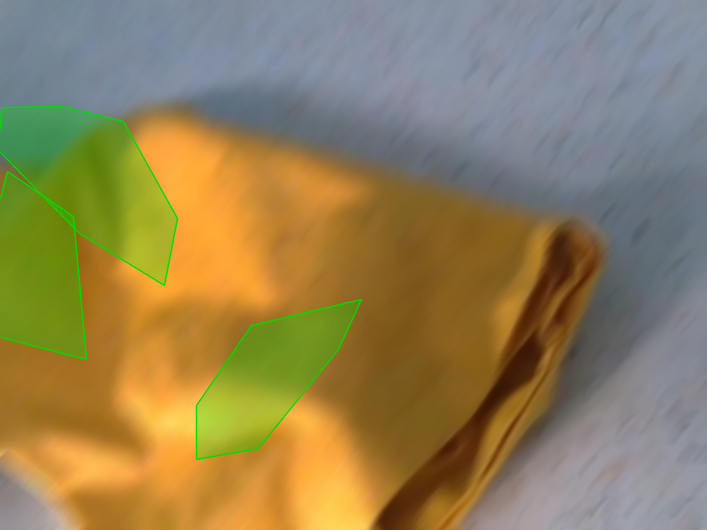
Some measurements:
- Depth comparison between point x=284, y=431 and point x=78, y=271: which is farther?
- Point x=78, y=271
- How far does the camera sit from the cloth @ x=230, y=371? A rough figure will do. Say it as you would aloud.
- Two hundred two millimetres
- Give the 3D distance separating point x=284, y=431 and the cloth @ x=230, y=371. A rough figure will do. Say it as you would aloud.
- Twenty-five millimetres
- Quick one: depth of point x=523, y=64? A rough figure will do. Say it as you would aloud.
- Two hundred nineteen millimetres
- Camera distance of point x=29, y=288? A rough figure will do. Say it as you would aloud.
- Two hundred fifty-two millimetres
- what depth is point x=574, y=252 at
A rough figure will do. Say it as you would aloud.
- One hundred sixty-three millimetres
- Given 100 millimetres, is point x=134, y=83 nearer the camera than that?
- No
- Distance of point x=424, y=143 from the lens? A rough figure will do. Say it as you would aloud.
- Two hundred twenty-nine millimetres
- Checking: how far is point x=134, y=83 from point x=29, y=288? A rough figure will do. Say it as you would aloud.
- One hundred six millimetres
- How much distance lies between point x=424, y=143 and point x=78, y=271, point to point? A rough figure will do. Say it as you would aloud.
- One hundred twenty-six millimetres
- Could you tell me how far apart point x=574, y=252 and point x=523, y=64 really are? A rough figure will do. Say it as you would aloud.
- Seventy-eight millimetres
